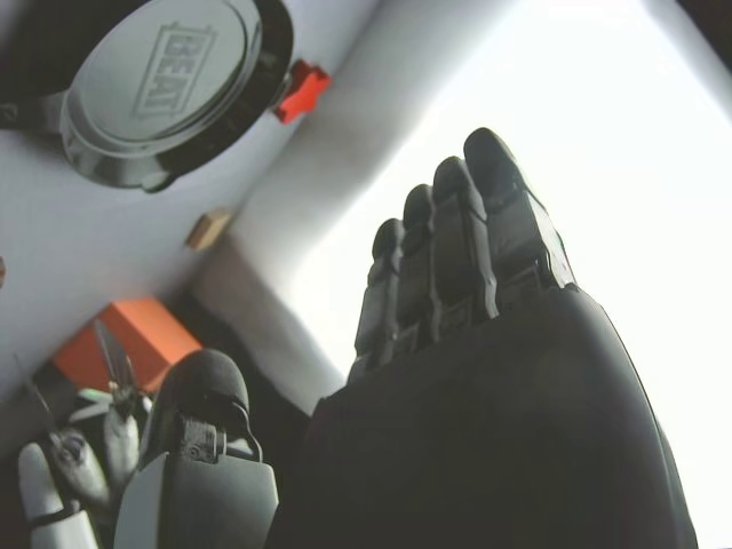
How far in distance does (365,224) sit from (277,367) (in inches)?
11.85

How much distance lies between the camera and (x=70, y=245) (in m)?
0.276

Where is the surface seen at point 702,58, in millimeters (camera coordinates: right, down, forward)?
(277, -207, 326)

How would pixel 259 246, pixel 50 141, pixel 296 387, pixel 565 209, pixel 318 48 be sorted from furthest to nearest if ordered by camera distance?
1. pixel 296 387
2. pixel 259 246
3. pixel 565 209
4. pixel 318 48
5. pixel 50 141

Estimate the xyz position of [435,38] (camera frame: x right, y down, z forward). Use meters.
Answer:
(0.042, -0.243, 0.360)

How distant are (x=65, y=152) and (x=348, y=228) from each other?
1.021ft

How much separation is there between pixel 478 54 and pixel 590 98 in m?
0.116

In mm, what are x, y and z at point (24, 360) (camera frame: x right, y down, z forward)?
(-350, 66, 351)

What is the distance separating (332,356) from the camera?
0.584m

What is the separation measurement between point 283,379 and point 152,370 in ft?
0.760

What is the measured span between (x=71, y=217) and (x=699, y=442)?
75.4cm

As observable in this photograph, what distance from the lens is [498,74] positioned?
36.6 centimetres

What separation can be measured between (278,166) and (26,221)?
0.264 meters

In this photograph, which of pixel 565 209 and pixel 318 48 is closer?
pixel 318 48

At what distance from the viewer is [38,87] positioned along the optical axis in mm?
148

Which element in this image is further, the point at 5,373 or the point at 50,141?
the point at 5,373

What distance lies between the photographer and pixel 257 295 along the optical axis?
1.816 ft

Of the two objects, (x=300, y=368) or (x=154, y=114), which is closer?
(x=154, y=114)

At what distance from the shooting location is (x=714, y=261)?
1.323ft

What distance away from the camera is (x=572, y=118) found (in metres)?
0.371

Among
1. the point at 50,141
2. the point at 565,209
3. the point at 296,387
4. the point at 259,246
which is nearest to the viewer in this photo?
the point at 50,141

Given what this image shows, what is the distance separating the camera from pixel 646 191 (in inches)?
15.25

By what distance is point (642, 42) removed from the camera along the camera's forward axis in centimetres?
33.1
